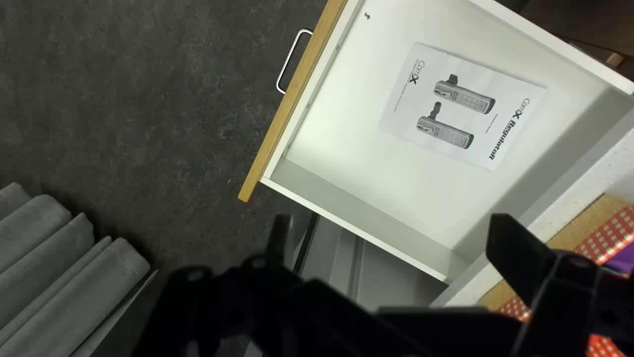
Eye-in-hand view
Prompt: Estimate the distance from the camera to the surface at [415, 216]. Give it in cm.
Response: 70.3 centimetres

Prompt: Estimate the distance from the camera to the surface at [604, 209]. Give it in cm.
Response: 42.6 centimetres

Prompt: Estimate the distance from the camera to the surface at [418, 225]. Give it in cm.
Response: 70.9 centimetres

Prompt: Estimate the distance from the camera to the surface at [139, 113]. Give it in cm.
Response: 156.5 centimetres

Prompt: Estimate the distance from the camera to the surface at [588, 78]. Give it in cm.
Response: 53.3 centimetres

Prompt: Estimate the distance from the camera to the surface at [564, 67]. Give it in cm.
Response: 53.3 centimetres

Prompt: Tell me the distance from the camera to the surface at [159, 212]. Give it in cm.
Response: 182.9 centimetres

